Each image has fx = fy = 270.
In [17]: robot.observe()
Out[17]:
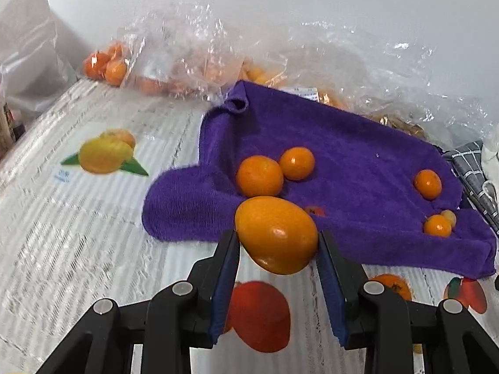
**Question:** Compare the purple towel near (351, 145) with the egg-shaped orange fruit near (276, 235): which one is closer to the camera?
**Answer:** The egg-shaped orange fruit

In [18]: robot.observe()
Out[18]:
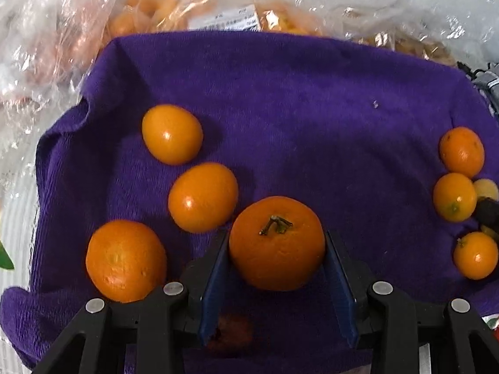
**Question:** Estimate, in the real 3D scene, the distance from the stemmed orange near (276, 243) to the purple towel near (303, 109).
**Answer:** 11.7 cm

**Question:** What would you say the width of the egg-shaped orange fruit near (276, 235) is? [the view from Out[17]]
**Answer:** 3.1 cm

